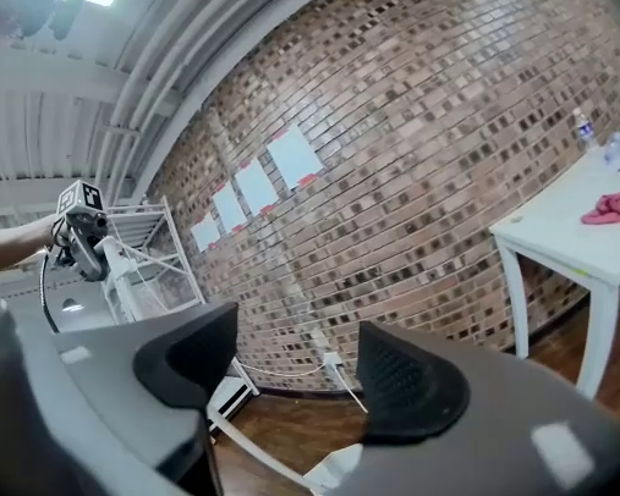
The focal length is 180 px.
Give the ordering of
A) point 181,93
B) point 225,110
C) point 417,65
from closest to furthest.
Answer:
point 417,65 → point 225,110 → point 181,93

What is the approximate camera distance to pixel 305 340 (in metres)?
1.12

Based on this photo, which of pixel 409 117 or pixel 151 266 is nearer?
pixel 409 117

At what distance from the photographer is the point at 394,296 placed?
2.801 ft

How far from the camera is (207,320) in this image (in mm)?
70

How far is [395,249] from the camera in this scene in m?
0.81

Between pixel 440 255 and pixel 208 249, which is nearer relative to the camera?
pixel 440 255

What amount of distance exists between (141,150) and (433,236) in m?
2.89

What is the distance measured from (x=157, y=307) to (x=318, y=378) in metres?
2.24

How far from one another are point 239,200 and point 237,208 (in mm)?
48

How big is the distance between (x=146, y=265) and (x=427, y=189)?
188.8 centimetres

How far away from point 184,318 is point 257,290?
1.17m

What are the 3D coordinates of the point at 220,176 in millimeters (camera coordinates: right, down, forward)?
(-597, -468, 1085)

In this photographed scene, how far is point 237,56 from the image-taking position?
0.81 metres

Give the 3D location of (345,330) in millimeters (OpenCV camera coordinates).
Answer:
(196, 454, 995)

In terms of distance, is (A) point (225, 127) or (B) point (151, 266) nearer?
(A) point (225, 127)

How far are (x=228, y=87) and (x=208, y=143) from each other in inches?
17.03

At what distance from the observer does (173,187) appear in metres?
1.34

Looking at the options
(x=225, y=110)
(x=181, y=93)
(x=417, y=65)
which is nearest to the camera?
(x=417, y=65)

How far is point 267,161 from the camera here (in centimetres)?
93.1

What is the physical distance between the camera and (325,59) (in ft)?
2.18

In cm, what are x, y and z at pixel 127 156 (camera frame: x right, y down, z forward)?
(-183.6, -84.9, 120.4)

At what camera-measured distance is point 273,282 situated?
1.11 meters
